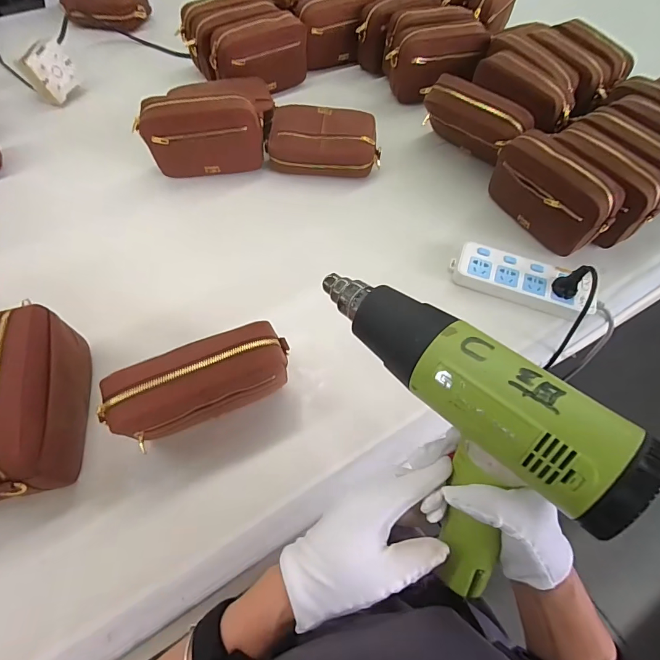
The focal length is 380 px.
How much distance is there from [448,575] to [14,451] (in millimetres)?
396

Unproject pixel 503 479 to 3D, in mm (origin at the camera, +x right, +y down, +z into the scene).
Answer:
(123, 106, 271)

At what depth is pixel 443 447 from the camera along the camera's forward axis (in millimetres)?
305

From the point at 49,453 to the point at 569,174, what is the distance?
28.26 inches

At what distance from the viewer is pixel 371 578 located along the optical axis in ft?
0.870

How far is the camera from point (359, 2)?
786 millimetres

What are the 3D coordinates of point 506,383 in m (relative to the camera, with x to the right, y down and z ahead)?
(0.116, 0.035, 0.251)

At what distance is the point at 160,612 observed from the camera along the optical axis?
392mm

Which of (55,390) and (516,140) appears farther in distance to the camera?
(516,140)

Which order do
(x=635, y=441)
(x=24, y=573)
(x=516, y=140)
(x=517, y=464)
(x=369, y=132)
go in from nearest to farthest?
(x=635, y=441), (x=517, y=464), (x=24, y=573), (x=516, y=140), (x=369, y=132)

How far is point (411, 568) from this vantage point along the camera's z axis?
275 mm

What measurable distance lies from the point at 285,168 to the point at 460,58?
0.391m

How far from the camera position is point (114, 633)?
382 mm

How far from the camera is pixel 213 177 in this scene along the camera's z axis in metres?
0.689

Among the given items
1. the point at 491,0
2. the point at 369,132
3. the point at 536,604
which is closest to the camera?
the point at 536,604

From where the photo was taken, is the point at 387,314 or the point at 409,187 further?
the point at 409,187

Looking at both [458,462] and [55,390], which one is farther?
[55,390]

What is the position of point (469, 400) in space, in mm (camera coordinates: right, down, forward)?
(95, 47, 260)

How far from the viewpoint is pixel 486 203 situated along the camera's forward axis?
0.664 m

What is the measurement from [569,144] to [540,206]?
0.107m

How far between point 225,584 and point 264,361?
0.236 metres

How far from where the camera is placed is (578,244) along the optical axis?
0.572 m

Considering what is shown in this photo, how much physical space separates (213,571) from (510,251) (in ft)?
1.917
